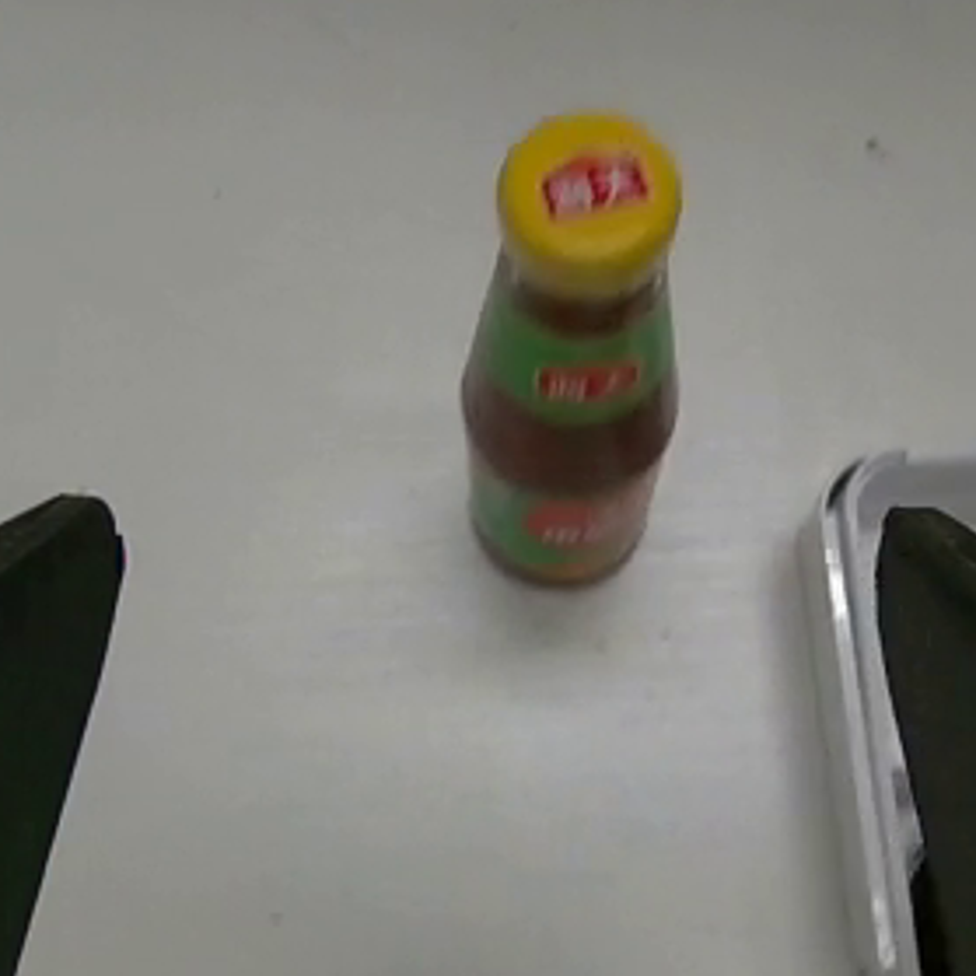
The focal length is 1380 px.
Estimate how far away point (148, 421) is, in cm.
42.6
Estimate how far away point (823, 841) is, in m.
0.382
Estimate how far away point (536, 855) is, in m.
0.379
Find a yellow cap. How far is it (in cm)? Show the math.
Position in the image: (589, 183)
Endpoints: (498, 204), (680, 204)
Size in pixels = 680 - 498 = 182 px
True size ~ 3.2 cm
Depth = focal length * true size / size in pixels = 1380 * 3.2 / 182 = 24.3 cm
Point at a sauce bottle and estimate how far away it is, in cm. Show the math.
Position in the image: (568, 383)
Endpoints: (474, 347), (670, 351)
Size in pixels = sqrt((670 - 474)**2 + (351 - 347)**2) = 196 px
True size ~ 4.2 cm
Depth = focal length * true size / size in pixels = 1380 * 4.2 / 196 = 29.6 cm
